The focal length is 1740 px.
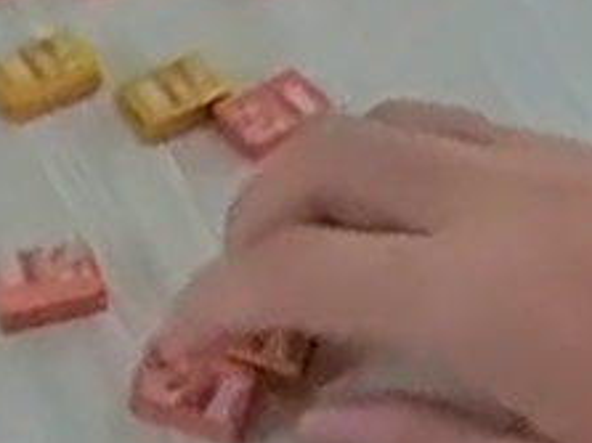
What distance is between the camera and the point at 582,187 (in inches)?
13.43

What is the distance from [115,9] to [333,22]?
6.0cm

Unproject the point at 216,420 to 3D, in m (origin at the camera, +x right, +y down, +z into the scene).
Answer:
(-0.017, 0.043, 0.378)

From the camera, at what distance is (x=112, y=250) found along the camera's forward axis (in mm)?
415

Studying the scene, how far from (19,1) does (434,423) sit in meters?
0.19

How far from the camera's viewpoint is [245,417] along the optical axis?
380 mm

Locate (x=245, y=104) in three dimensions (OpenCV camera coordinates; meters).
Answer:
(-0.013, -0.030, 0.441)

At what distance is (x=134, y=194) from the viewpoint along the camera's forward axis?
0.43 meters

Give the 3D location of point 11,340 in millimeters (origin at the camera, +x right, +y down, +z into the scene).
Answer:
(-64, 27, 393)

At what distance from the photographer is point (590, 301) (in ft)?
1.06

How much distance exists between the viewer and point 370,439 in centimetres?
35.3

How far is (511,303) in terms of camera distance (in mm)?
326

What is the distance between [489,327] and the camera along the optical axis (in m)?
0.33

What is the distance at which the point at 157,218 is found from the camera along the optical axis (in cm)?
42.3
